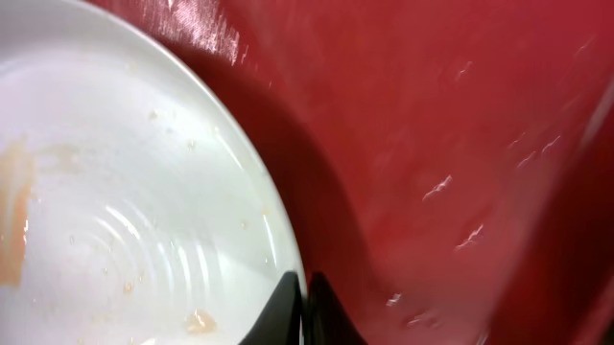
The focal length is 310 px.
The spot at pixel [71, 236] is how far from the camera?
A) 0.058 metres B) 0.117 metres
B)
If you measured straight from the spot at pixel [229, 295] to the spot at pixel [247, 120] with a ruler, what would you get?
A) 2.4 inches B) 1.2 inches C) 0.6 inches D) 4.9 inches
A)
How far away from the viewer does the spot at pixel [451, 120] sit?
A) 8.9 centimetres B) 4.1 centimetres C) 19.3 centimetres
A)
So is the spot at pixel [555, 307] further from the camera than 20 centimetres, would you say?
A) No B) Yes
A)
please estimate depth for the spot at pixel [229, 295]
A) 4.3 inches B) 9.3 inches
A)
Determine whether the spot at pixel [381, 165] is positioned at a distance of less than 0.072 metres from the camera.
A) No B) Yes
A)
